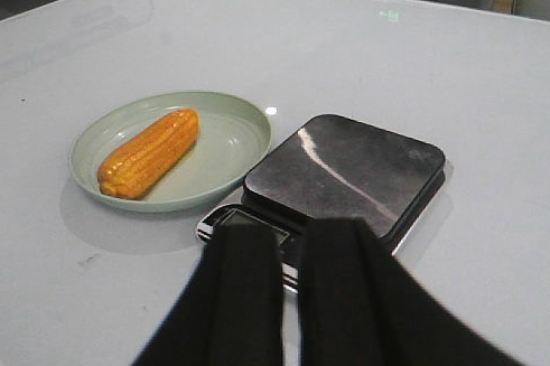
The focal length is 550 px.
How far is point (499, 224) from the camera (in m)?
0.462
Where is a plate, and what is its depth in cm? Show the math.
Position in the image: (233, 135)
Endpoints: (71, 170), (270, 133)
Span in pixels = sqrt((270 - 71)**2 + (170 - 133)**2) = 202 px
Physical span ~ 19.3 cm
Depth = focal length * physical span / span in pixels = 550 * 19.3 / 202 = 52.5 cm
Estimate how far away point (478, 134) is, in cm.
57.8
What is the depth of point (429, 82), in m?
0.683
